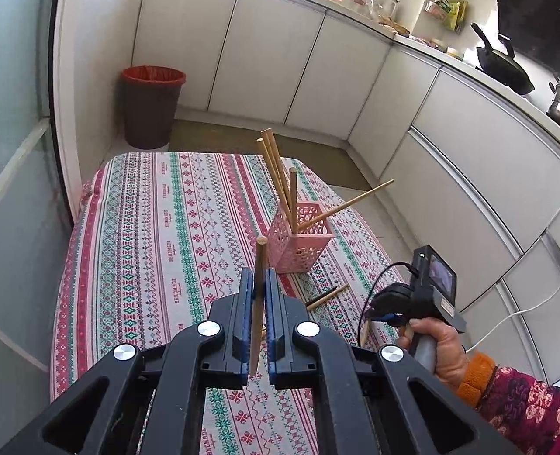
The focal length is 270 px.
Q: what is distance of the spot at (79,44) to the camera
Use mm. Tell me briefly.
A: 374 mm or so.
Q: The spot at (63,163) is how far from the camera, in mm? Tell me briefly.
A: About 291 mm.
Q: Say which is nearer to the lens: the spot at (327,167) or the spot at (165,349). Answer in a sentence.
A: The spot at (165,349) is closest.
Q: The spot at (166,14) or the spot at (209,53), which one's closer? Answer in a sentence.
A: The spot at (166,14) is in front.
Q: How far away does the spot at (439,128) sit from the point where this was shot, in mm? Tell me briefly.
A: Estimated at 872 mm.
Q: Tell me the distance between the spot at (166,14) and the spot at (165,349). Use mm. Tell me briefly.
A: Just about 1211 mm.
